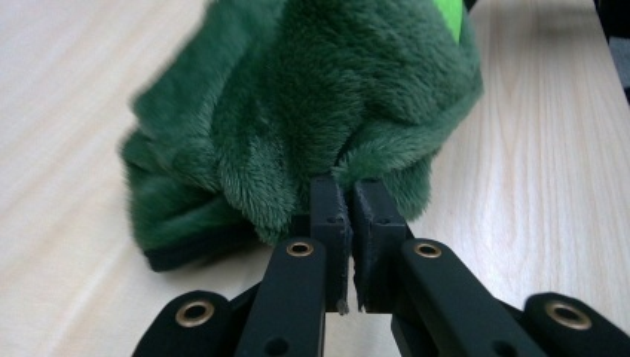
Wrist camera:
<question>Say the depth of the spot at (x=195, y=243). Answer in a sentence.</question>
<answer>I'd say 4.5 inches.</answer>
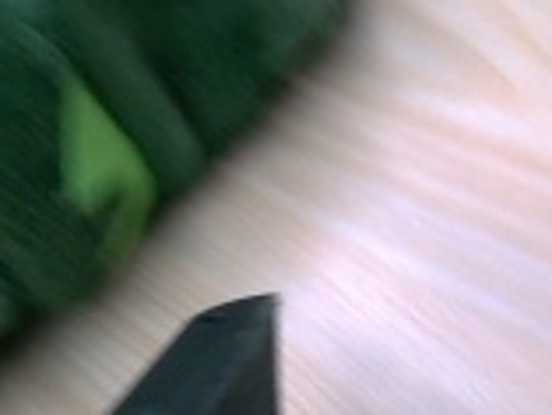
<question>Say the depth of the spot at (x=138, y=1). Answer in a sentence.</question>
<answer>I'd say 5.8 inches.</answer>
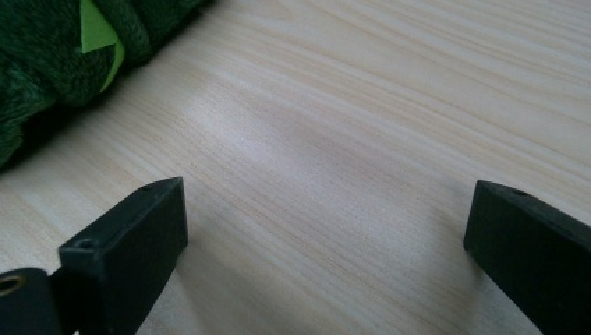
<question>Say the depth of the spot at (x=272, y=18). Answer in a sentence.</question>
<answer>I'd say 5.9 inches.</answer>
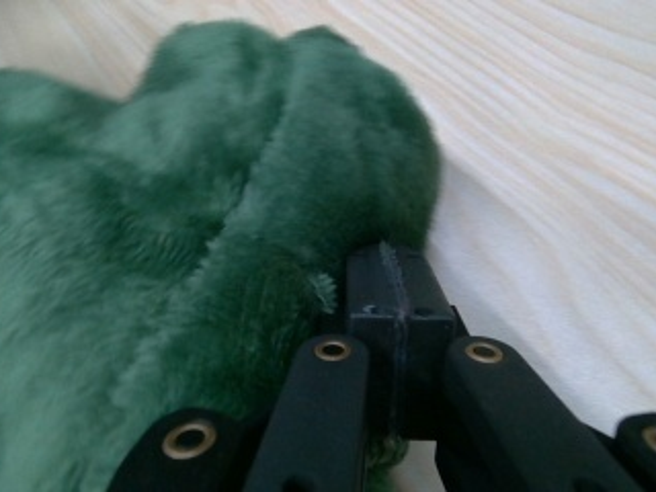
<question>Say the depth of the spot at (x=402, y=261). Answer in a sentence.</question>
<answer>I'd say 3.7 inches.</answer>
